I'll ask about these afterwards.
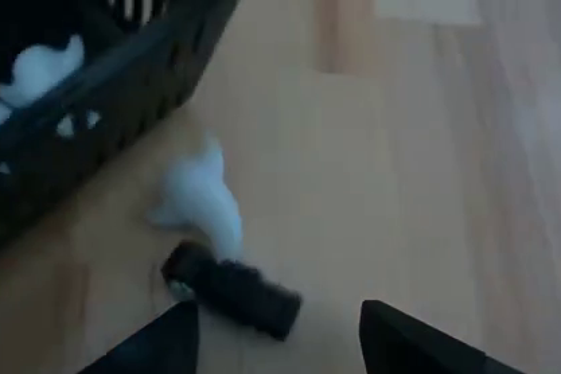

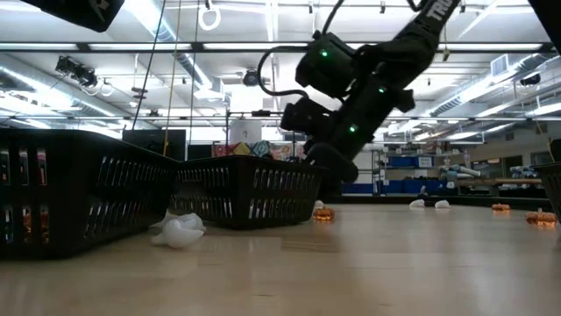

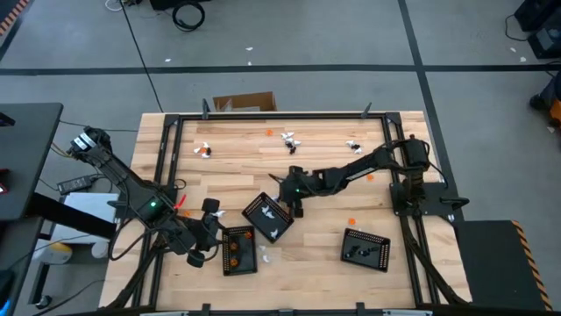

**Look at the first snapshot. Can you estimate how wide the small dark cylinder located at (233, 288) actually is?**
15 millimeters

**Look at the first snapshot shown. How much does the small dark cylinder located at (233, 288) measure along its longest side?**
37 millimeters

